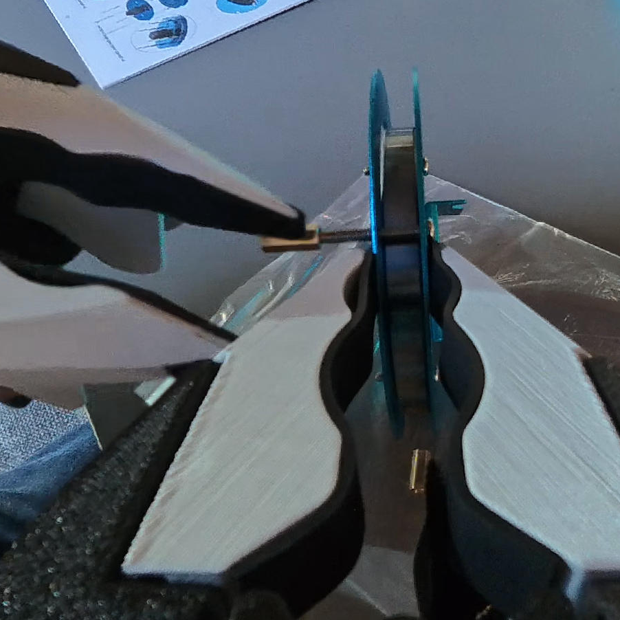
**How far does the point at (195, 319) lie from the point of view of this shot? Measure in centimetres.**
12 cm

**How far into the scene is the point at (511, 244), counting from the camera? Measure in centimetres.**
25 cm

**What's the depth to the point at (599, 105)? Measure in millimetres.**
292 mm

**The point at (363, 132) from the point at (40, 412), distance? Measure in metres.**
1.10 m

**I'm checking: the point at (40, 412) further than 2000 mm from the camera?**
no

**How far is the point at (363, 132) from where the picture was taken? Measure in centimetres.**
32 cm

